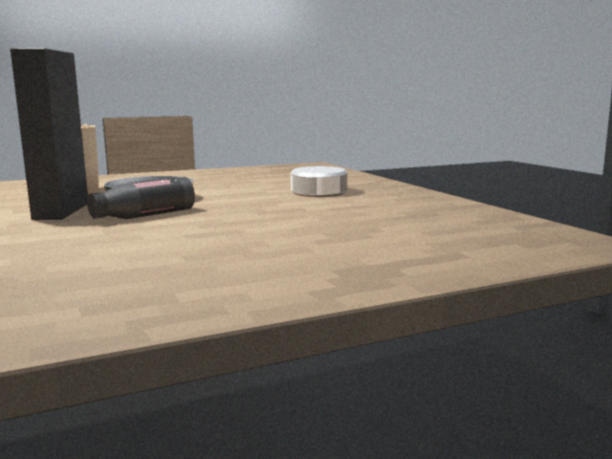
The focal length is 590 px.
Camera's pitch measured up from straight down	76°
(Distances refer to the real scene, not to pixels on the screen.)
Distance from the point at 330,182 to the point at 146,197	267 mm
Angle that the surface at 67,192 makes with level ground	90°
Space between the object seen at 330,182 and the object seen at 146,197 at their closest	168 mm
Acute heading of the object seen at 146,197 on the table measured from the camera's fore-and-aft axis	48°
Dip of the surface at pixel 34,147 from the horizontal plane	90°
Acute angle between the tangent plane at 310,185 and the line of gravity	0°
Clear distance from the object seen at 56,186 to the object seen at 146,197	40 mm
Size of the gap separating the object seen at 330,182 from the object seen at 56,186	287 mm
